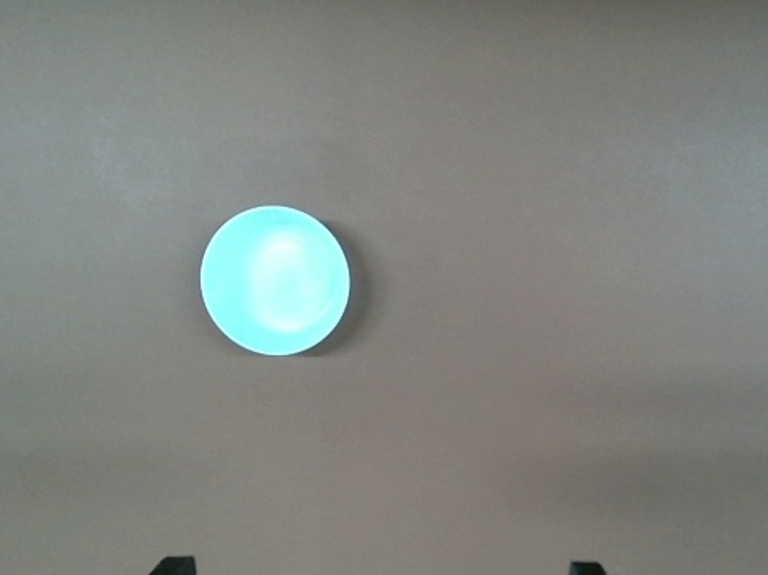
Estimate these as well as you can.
Estimate depth: the blue bowl. [centimeters] Digits only.

54.8

need width of the blue bowl
[centimeters] Digits only.

12.5

